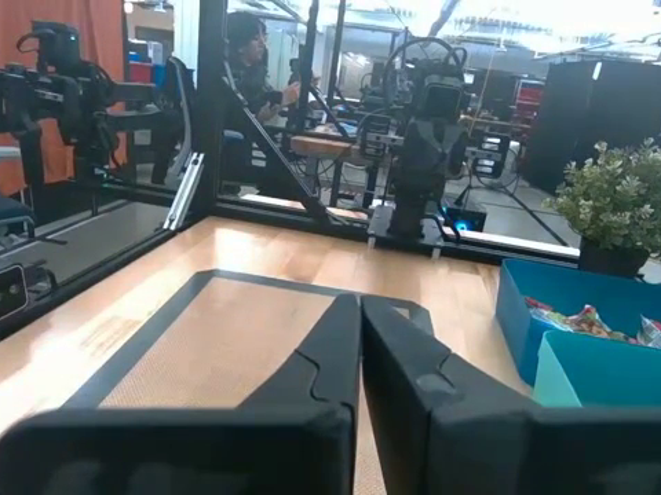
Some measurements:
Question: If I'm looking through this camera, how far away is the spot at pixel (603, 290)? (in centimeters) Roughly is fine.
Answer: around 54 centimetres

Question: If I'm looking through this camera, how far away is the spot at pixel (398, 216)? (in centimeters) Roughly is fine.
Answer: around 75 centimetres

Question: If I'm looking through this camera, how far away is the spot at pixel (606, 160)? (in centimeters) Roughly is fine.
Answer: around 62 centimetres

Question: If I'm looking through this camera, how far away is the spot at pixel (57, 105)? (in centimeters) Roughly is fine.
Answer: around 67 centimetres

